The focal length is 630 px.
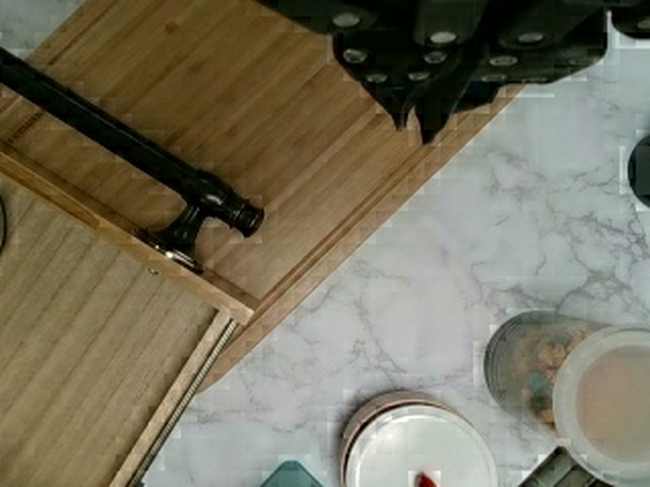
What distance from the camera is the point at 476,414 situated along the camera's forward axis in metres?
0.543

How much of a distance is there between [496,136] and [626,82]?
0.120 metres

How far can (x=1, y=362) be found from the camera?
48.3cm

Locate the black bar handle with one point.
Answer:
[74, 108]

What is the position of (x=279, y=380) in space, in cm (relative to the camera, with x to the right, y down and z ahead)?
(-3.9, 11.6, 53.2)

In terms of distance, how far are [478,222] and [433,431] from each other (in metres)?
0.179

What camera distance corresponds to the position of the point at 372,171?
521 mm

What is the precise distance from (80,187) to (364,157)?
9.24 inches

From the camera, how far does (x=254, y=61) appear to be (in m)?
0.513

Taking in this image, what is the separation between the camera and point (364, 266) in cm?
53.7

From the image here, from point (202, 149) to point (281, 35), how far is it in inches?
4.51

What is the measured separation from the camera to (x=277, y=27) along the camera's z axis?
0.515 meters

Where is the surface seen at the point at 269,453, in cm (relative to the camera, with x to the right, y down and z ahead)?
(-4.7, 17.8, 53.0)

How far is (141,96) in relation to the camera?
506 millimetres

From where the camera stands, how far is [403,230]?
539 mm
